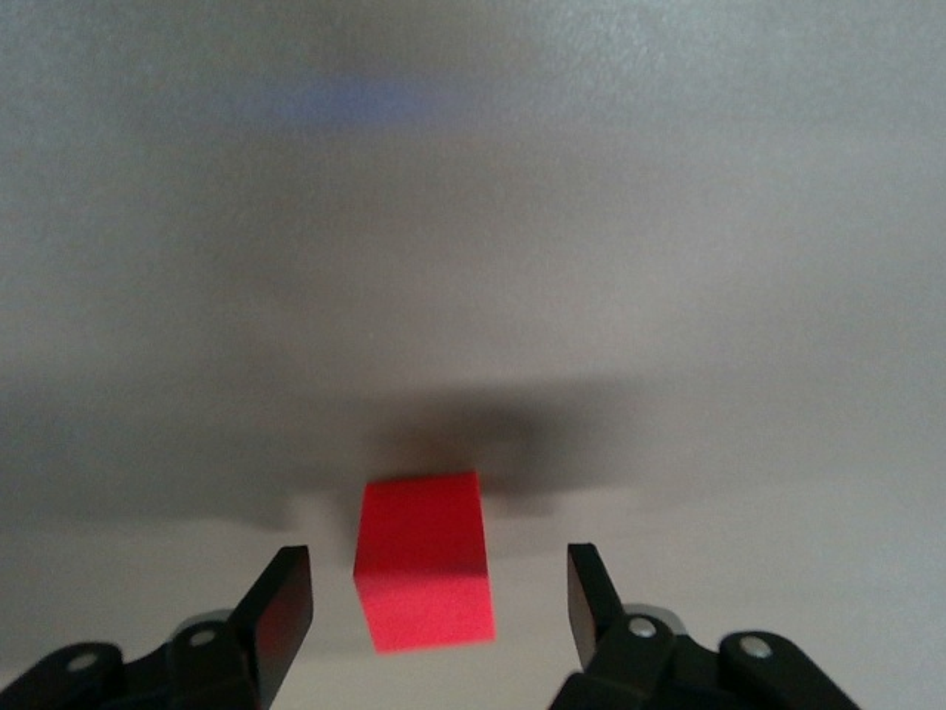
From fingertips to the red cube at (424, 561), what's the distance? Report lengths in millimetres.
around 20 millimetres
